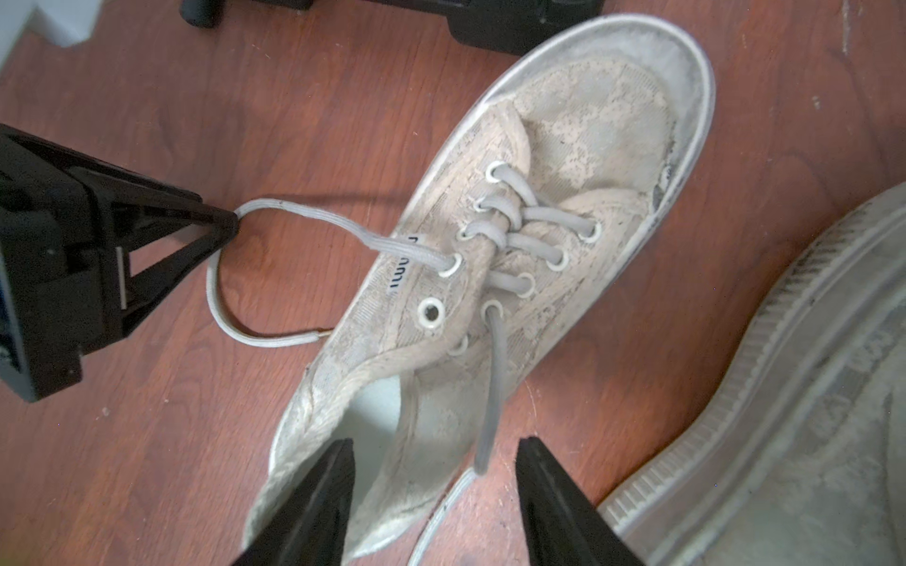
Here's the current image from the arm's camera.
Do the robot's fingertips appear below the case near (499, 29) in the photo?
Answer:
yes
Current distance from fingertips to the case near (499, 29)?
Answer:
17.2 cm
